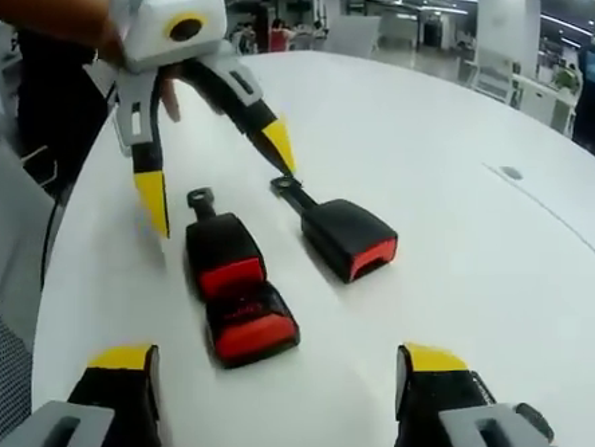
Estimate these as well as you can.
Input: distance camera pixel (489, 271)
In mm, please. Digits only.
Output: 205
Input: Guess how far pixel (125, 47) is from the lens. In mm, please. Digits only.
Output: 142
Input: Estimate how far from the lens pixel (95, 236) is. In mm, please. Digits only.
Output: 244
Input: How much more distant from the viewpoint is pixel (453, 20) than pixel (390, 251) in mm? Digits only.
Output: 3339
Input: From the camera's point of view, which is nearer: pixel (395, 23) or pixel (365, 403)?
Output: pixel (365, 403)
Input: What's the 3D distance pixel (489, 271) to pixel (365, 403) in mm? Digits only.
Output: 160
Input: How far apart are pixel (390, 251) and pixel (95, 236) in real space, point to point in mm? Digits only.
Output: 287
